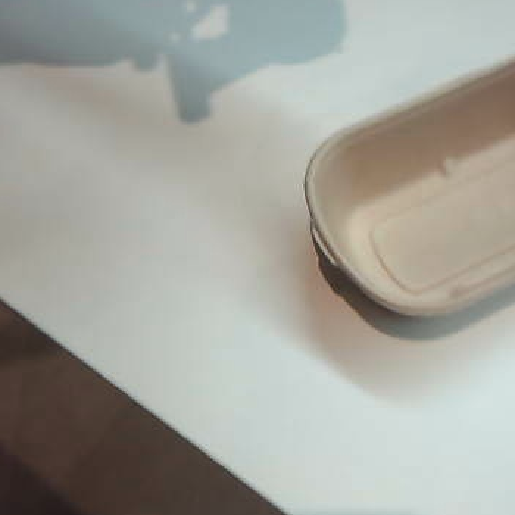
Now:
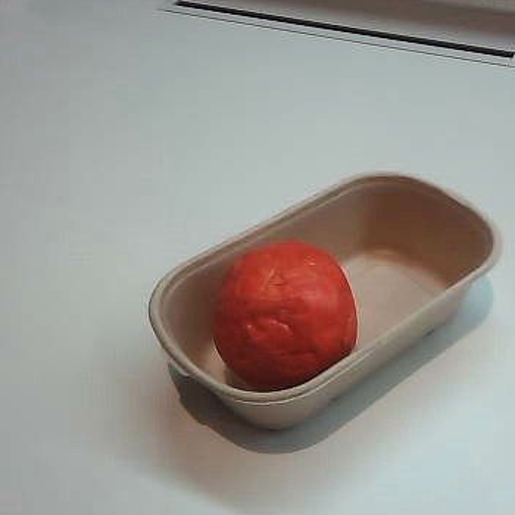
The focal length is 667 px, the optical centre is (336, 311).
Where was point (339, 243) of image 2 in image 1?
[505, 116]
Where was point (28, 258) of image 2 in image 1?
[180, 72]
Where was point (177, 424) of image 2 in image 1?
[315, 292]
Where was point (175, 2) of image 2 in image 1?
out of view
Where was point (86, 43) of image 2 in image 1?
out of view
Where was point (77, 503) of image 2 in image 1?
[223, 353]
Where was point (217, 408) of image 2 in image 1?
[354, 283]
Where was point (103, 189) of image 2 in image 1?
out of view
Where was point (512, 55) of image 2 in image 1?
out of view
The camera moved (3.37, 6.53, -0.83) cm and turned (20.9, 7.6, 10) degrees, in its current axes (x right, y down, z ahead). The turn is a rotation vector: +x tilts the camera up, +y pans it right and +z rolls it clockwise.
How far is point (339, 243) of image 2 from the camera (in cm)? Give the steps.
In image 1: (505, 116)
Lens distortion: small
With the camera's turn undone = (505, 116) rotated by (-20.9, -7.6, -10) degrees = (395, 348)
Disparity in y = 348 − 243 = 105 px
Pixels from centre = 348 − 311 = 37 px
Depth = (focal length × move down − pixels from centre × move ahead) / disparity = (667 × 6.53 − 37 × (-0.83)) / 105 = (4355.51 − (-30.71)) / 105 = 4386.22 / 105 = 41.8 cm
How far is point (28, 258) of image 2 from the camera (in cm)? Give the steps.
In image 1: (180, 72)
Lens distortion: small
With the camera's turn undone = (180, 72) rotated by (-20.9, -7.6, -10) degrees = (76, 357)
Disparity in y = 357 − 258 = 99 px
Pixels from centre = 357 − 311 = 46 px
Depth = (focal length × move down − pixels from centre × move ahead) / disparity = (667 × 6.53 − 46 × (-0.83)) / 99 = (4355.51 − (-38.18)) / 99 = 4393.69 / 99 = 44.4 cm
